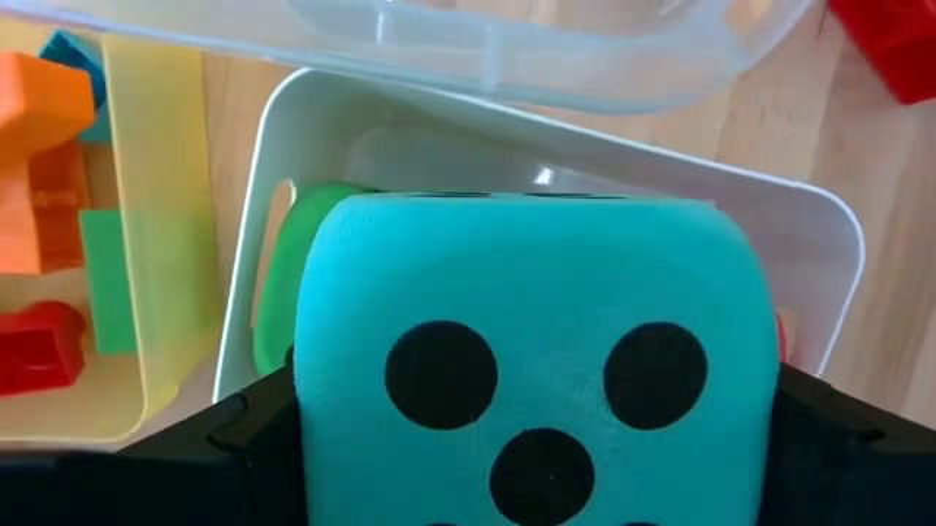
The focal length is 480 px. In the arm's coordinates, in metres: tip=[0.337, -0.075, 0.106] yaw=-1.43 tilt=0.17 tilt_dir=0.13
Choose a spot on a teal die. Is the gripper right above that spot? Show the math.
Teal die: at (531, 366)
Where the gripper would land: (515, 349)
Error right in the picture ≈ -0.001 m
Error up in the picture ≈ 0.012 m (as if seen from straight overhead; perspective puts the point's pixel below the landing spot)
Picture right, in the arm's axes = (cos(yaw), sin(yaw)) = (cos(-1.43), sin(-1.43)) = (0.140, -0.990)
Picture up, in the arm's axes = (-sin(yaw), cos(yaw)) = (0.990, 0.140)
Move = error right · picture right + error up · picture up = -0.001 · (0.140, -0.990) + 0.012 · (0.990, 0.140) = (0.012, 0.003) m
New position = tip + move = (0.337, -0.075) + (0.012, 0.003) = (0.349, -0.072) m
Length of the move = √(0.012² + 0.003²) = 0.012 m
Lined up (within 0.02 m)? 0.012 < 0.02, so yes
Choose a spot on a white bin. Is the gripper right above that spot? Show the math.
White bin: at (819, 243)
Where the gripper would land: (515, 349)
Error right in the picture ≈ 0.109 m
Error up in the picture ≈ 0.018 m
Picture right, in the arm's axes = (cos(yaw), sin(yaw)) = (cos(-1.43), sin(-1.43)) = (0.140, -0.990)
Picture up, in the arm's axes = (-sin(yaw), cos(yaw)) = (0.990, 0.140)
Move = error right · picture right + error up · picture up = 0.109 · (0.140, -0.990) + 0.018 · (0.990, 0.140) = (0.033, -0.105) m
New position = tip + move = (0.337, -0.075) + (0.033, -0.105) = (0.370, -0.180) m
Length of the move = √(0.033² + (-0.105)²) = 0.110 m
Lined up (within 0.02 m)? 0.110 ≥ 0.02, so no
